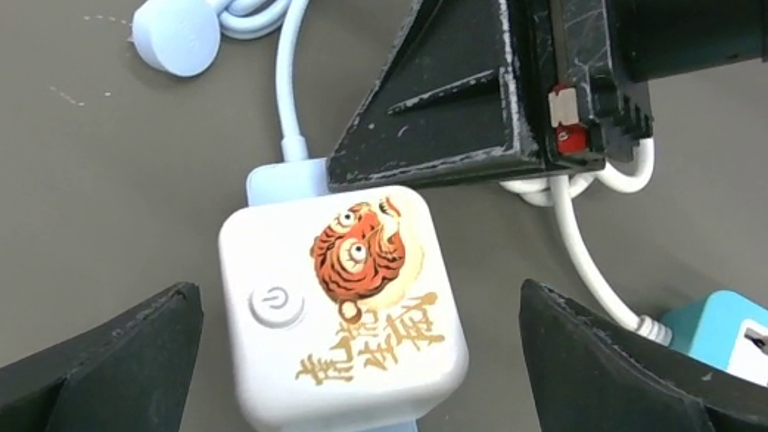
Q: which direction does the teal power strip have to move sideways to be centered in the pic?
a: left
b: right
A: a: left
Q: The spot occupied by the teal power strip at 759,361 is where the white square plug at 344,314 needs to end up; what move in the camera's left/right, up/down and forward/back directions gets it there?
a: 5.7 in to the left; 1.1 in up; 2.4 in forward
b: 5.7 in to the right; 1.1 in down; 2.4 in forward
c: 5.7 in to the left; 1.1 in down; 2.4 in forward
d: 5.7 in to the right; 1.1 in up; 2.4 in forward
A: b: 5.7 in to the right; 1.1 in down; 2.4 in forward
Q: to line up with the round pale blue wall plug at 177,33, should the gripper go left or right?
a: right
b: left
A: b: left
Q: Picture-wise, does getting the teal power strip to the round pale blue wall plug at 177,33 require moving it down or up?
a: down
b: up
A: b: up
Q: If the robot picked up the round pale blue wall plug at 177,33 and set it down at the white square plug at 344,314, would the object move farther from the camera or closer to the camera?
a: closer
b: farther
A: a: closer
